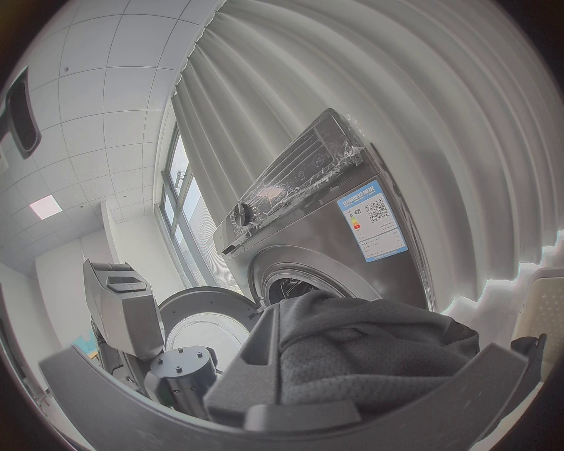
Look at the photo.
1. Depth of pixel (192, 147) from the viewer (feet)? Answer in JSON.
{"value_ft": 4.0}
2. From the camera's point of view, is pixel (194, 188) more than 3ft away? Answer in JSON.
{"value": true}
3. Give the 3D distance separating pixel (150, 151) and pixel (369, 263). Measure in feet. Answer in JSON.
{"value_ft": 10.4}
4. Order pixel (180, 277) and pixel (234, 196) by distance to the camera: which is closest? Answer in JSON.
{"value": "pixel (234, 196)"}
